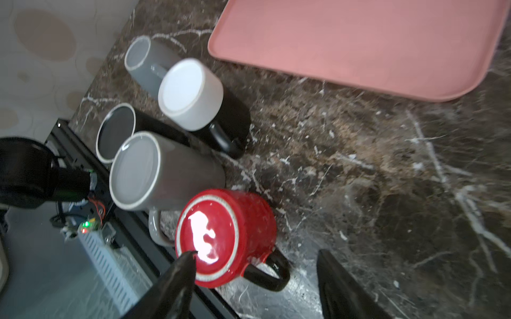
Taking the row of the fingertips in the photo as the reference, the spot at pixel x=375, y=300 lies below it.
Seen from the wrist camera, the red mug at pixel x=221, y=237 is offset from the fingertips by 2.8 centimetres to the left.
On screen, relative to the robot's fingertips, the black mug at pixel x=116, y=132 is higher.
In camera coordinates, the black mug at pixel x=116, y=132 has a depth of 24.3 centimetres.
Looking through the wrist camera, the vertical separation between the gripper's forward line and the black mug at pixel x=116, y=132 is 0.8 centimetres up.
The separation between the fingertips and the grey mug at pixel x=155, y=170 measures 12.8 centimetres.
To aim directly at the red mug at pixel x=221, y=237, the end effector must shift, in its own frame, down.
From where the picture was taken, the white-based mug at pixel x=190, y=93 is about 19.4 centimetres away.
